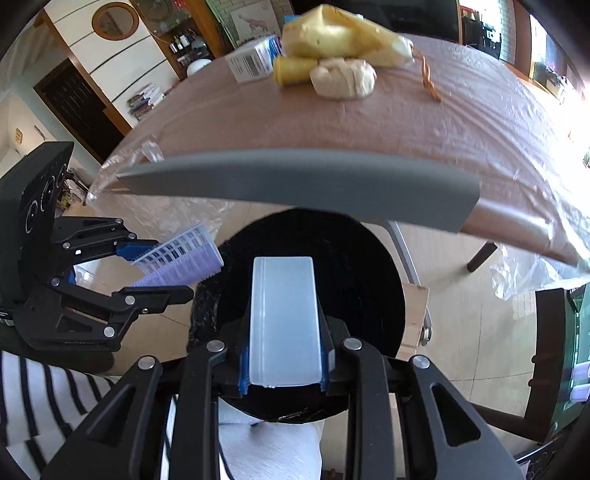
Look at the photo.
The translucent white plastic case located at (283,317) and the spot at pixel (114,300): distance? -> About 11 cm
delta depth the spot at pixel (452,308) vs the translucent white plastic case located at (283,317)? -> About 62 cm
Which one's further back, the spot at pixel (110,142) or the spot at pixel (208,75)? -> The spot at pixel (110,142)
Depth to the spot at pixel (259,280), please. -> About 10 cm
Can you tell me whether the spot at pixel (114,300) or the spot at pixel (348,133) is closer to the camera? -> The spot at pixel (114,300)
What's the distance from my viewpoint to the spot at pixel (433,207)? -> About 9 cm
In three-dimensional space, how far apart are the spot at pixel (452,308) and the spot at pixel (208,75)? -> About 108 cm
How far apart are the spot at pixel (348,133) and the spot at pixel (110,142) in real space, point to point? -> About 346 cm
